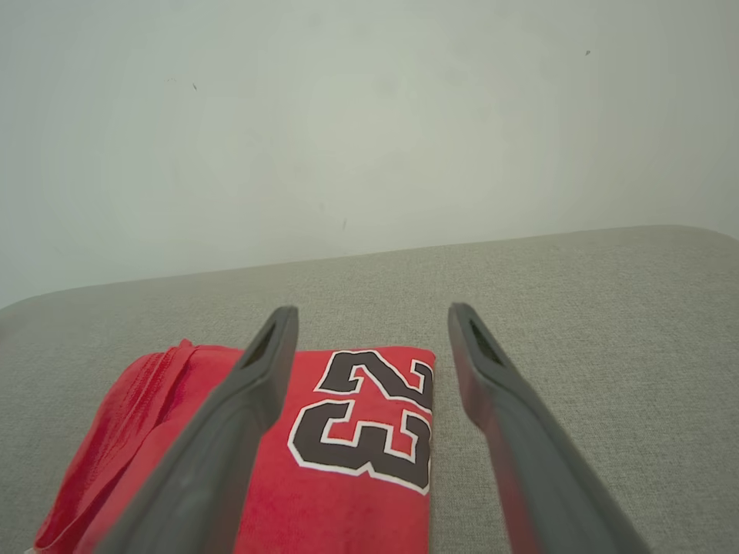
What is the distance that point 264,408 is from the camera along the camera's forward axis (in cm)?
8.2

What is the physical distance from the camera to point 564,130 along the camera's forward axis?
1.804 ft

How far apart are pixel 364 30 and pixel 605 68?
336 mm

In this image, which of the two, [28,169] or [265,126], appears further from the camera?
[28,169]

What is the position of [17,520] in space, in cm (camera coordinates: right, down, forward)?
(-22.2, 15.3, 22.1)

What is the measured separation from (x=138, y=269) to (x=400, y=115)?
579mm

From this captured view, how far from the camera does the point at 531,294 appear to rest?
331mm

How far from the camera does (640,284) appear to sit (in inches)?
12.67

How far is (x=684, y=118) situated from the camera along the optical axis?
519mm

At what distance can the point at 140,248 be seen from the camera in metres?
0.73

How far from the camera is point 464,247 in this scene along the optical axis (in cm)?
46.4

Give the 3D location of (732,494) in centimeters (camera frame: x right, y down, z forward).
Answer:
(17.7, 10.6, 16.0)

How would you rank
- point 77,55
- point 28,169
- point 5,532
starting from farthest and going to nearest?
point 28,169, point 77,55, point 5,532

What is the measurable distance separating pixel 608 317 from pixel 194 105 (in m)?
0.64

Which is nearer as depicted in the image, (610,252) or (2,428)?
(2,428)

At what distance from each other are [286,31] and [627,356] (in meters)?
0.59

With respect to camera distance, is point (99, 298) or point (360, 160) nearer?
point (99, 298)

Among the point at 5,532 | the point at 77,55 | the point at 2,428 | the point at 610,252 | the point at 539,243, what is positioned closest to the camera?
the point at 5,532

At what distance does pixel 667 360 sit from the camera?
0.24 meters

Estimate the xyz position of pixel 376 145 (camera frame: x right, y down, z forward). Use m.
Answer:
(0.010, -0.204, 0.597)

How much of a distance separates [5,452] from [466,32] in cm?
66.6

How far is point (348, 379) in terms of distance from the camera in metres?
0.23

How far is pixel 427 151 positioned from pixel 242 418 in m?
0.57
